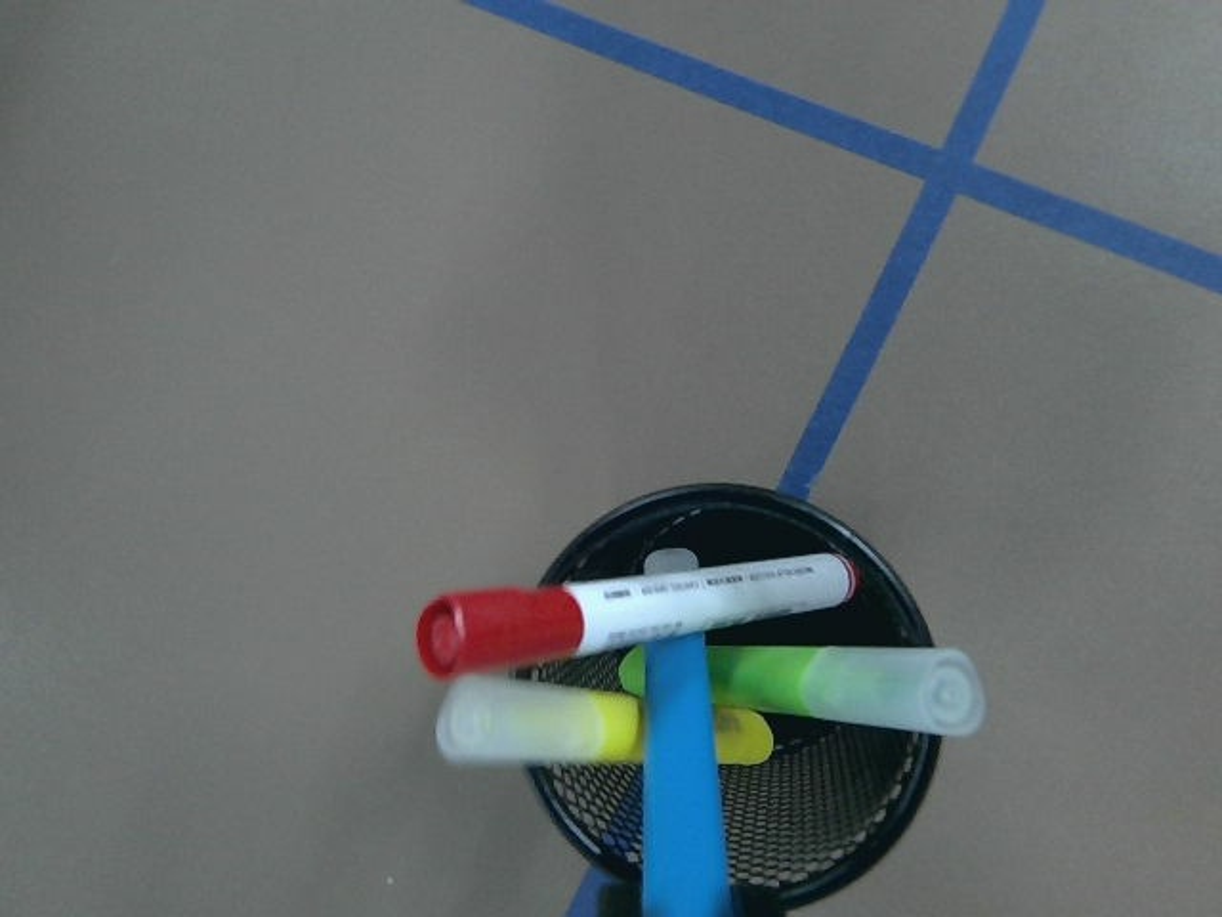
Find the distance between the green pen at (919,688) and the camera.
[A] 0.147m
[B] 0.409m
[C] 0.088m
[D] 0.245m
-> A
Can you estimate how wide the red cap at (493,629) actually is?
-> 0.012m
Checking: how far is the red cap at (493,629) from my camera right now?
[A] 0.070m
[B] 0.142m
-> B
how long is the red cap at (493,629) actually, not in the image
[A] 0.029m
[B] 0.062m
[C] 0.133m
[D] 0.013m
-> A
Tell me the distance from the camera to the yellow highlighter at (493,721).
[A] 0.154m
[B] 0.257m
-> A
